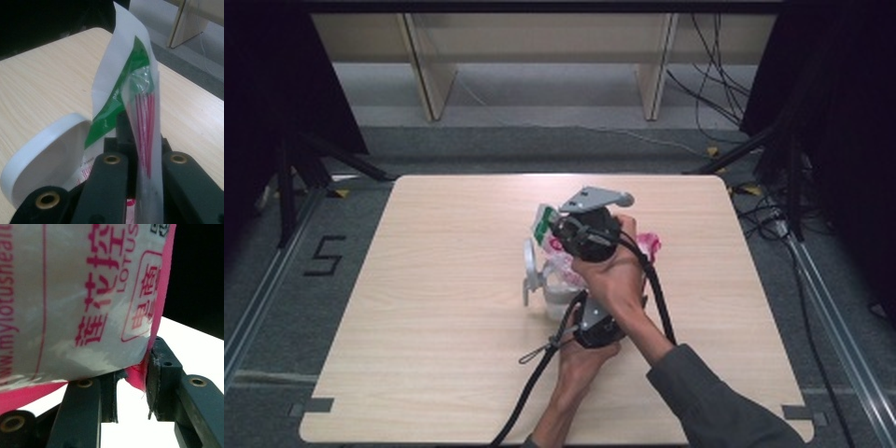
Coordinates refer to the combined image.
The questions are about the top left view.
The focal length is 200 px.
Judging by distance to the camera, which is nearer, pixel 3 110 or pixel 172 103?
pixel 3 110

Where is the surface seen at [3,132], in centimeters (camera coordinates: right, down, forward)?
(-17.3, 3.4, 32.4)

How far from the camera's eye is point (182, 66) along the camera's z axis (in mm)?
1639

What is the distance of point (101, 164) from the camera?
0.228ft

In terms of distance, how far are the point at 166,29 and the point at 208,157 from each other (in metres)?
1.958

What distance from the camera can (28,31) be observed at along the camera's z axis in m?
0.800

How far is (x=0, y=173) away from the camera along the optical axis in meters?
0.282

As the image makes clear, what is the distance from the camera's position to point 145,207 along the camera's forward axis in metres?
0.069

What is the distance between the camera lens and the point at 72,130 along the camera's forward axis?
0.131 meters

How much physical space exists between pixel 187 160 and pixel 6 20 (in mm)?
827

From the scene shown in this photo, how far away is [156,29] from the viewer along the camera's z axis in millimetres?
2005

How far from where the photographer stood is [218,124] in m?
0.378

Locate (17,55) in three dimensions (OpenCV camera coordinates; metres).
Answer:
(-0.212, -0.127, 0.454)

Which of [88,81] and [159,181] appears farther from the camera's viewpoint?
[88,81]

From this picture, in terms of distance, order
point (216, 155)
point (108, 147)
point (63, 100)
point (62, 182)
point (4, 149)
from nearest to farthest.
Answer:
1. point (108, 147)
2. point (62, 182)
3. point (4, 149)
4. point (216, 155)
5. point (63, 100)

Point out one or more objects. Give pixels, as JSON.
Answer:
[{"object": "small green-and-white sachet", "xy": [126, 78]}]

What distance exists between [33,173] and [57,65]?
36.0 cm

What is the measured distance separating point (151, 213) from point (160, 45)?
191.2 cm
